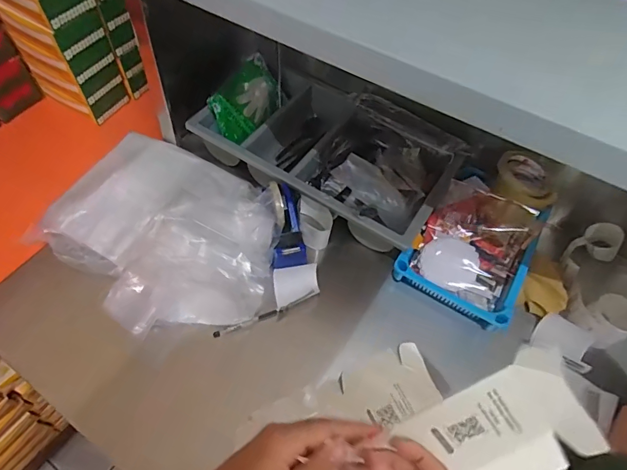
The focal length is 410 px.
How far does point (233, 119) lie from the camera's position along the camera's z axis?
85.4cm

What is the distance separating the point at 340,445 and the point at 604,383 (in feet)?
2.166

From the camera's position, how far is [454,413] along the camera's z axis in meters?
0.377

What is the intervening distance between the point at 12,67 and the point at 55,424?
93.3cm

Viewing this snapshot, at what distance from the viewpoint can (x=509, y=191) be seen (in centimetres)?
77.1

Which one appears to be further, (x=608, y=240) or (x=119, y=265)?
(x=608, y=240)

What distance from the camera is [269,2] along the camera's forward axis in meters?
0.850

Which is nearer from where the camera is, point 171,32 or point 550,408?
point 550,408

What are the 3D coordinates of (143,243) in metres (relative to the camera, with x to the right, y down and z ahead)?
(-0.287, 0.015, 0.668)

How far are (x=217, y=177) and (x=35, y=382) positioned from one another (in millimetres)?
531

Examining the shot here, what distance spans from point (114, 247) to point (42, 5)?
449 mm

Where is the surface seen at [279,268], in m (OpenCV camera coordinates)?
(-0.063, 0.059, 0.733)

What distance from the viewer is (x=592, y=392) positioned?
678mm

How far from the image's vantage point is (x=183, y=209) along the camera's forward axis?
0.691 metres

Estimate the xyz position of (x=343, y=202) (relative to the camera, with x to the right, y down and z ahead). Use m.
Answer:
(0.051, -0.058, 0.746)

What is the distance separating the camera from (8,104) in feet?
3.019

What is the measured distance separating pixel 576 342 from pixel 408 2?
82.4 cm

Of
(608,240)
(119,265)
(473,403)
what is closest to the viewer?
(473,403)

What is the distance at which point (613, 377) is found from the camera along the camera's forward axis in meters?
0.792

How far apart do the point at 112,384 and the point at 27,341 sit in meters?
0.192

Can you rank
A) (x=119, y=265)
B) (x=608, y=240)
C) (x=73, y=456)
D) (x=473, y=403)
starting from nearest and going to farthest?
(x=473, y=403) → (x=119, y=265) → (x=608, y=240) → (x=73, y=456)

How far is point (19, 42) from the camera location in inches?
34.25

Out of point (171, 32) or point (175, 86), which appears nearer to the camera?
point (171, 32)
